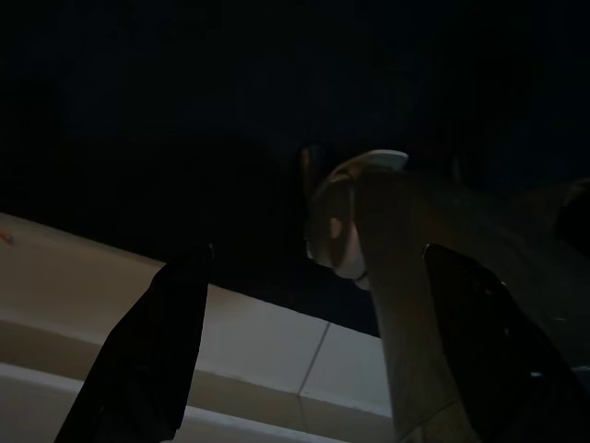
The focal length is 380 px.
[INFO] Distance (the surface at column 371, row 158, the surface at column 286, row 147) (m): 0.244
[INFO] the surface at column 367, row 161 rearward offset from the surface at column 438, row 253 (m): 0.250
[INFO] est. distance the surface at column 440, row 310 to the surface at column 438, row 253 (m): 0.015
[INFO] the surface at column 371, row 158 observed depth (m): 0.367
